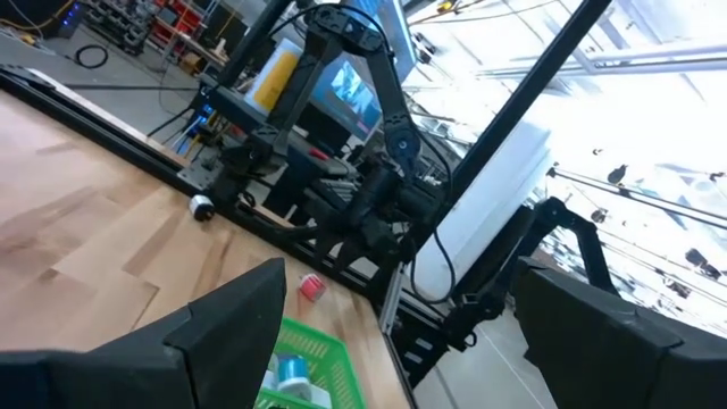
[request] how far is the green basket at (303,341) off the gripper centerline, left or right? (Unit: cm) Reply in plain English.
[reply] It's 8.0 centimetres to the left.
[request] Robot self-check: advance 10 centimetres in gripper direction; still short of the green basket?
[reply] yes
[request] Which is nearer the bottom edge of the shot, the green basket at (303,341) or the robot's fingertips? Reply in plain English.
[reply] The green basket at (303,341) is nearer the bottom of the shot than the robot's fingertips.
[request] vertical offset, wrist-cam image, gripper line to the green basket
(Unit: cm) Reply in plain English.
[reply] Around 22.0 centimetres down, I think.
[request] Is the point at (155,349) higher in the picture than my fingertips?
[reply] No.
